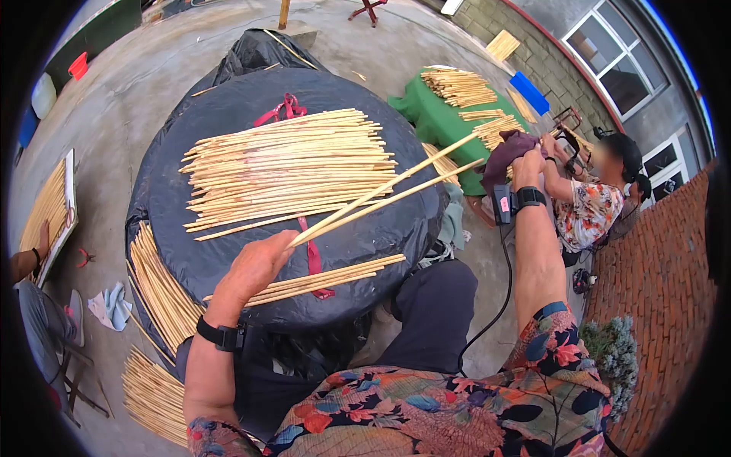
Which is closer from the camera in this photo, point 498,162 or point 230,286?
point 230,286

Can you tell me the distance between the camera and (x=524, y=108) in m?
1.867

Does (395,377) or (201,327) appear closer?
(201,327)

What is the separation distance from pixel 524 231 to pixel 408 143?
1.784 feet

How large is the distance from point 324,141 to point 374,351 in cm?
70.8

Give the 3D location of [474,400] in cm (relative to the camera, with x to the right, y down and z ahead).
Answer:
(11.4, 18.3, 17.7)

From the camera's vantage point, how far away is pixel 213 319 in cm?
25.3

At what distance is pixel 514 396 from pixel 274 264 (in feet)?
1.126

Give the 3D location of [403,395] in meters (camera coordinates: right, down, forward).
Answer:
(0.046, 0.210, 0.234)

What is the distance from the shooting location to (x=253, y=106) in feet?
2.048

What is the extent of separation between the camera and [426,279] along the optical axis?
1.619 ft

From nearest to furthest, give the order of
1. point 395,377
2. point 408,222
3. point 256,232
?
point 395,377 < point 256,232 < point 408,222

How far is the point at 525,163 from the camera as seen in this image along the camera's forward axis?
1.169 ft

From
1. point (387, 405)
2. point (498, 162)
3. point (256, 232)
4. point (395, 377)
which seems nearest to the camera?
point (387, 405)

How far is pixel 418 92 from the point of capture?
40.08 inches

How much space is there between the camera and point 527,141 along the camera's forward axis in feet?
1.229

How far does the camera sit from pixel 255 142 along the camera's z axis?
56.2cm

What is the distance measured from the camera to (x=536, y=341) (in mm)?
187

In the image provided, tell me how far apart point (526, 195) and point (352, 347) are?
663 mm

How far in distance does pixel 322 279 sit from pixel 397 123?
0.589 metres

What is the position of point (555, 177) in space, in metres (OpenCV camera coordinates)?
(0.747, -0.191, 0.683)

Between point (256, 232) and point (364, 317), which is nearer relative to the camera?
point (256, 232)

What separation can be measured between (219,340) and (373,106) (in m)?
0.830
